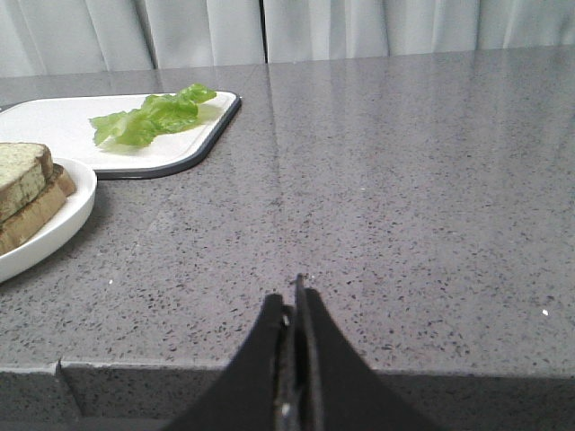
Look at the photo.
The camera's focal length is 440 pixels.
Is the gripper to the left of the bread at column 21, row 226 in the image? True or false?
false
Advance the TCP 400 mm along its approach direction: would it remain short of the bread at column 21, row 226? True or false?
false
Which of the lettuce at column 163, row 114 and the plate at column 66, row 222 has the smaller distance to the fingertips?
the plate
